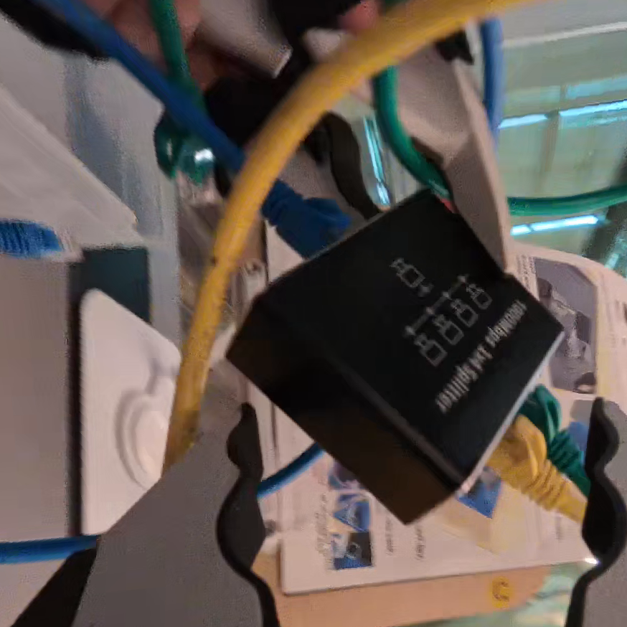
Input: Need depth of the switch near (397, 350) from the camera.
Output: About 0.143 m from the camera.
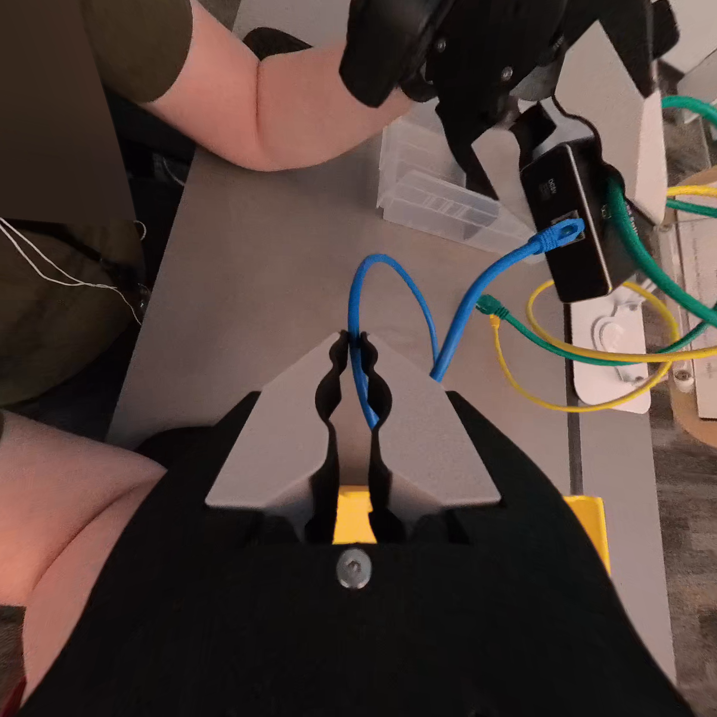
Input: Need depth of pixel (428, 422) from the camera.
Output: About 0.085 m from the camera.
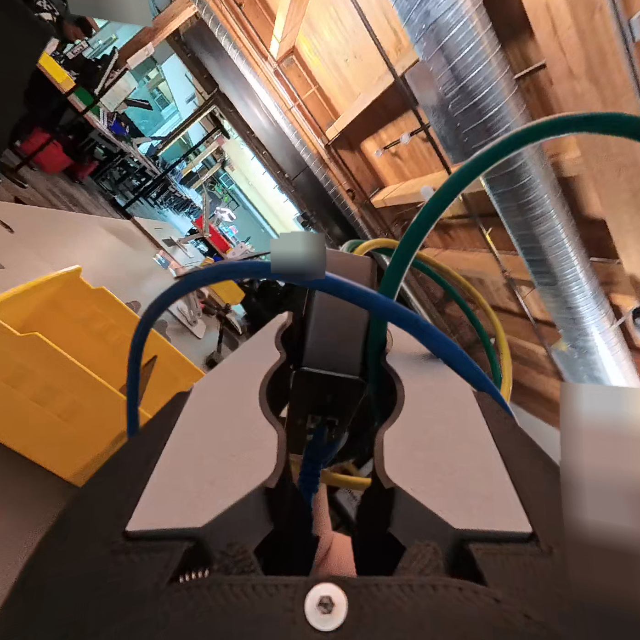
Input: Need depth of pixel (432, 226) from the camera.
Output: About 0.115 m from the camera.
